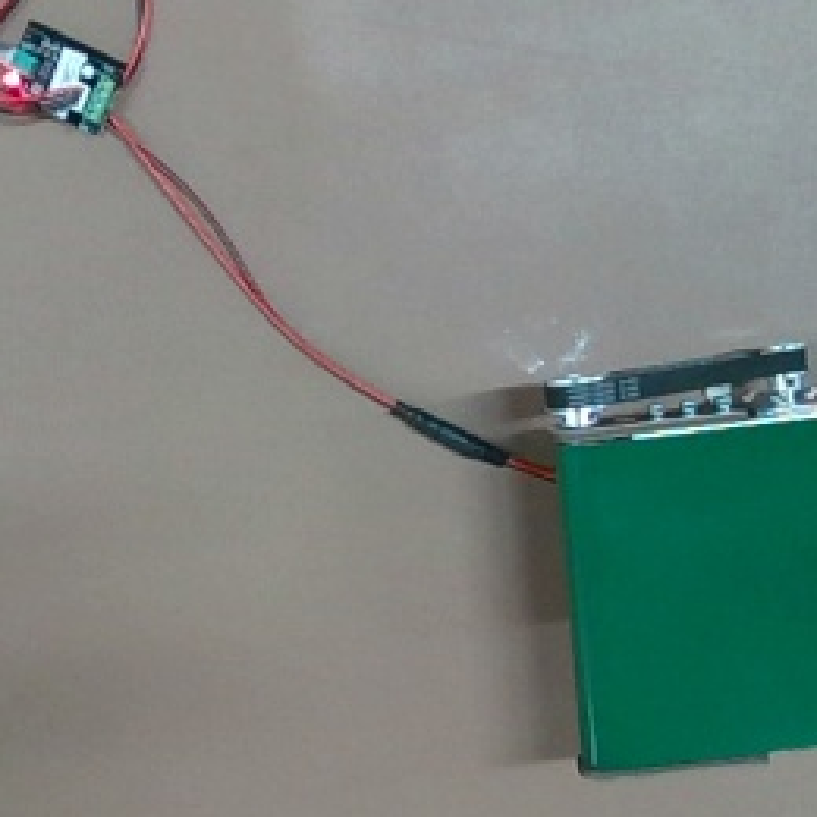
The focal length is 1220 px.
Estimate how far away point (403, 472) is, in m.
0.591
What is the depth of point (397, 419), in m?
0.587
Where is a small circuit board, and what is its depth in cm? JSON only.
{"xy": [58, 67], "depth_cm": 55.3}
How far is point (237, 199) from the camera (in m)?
0.572
